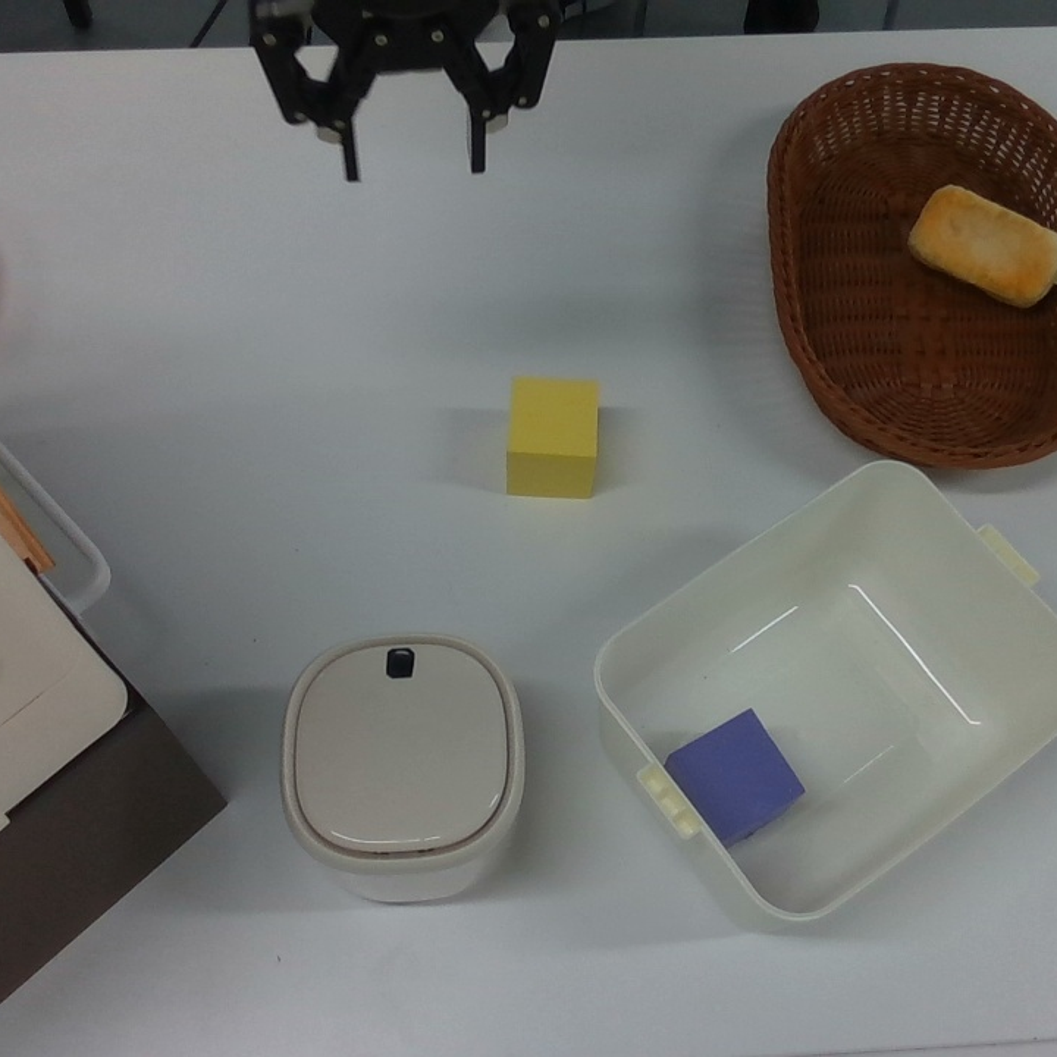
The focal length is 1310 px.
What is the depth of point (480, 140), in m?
0.652
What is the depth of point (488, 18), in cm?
58.7
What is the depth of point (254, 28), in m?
0.574
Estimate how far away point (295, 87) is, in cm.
60.5
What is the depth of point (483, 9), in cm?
58.2
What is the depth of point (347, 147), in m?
0.645
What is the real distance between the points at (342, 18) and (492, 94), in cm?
8.7
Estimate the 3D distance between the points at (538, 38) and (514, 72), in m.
0.025
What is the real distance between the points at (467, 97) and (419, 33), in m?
0.045
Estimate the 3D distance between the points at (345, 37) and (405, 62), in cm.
3.1
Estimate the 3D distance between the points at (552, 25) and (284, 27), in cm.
12.0
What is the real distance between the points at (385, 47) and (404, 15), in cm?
3.8
